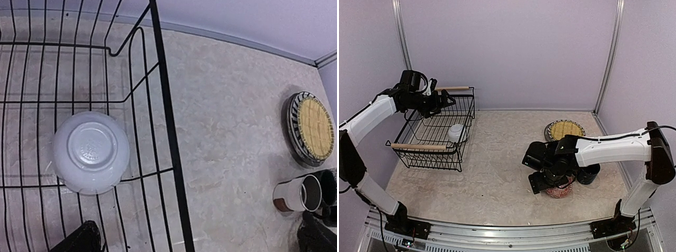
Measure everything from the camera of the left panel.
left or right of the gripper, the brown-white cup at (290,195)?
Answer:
right
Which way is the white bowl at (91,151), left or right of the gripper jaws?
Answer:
left
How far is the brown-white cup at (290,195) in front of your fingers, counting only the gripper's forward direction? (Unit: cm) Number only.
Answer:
25.3
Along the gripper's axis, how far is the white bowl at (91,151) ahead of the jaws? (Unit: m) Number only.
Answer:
0.144
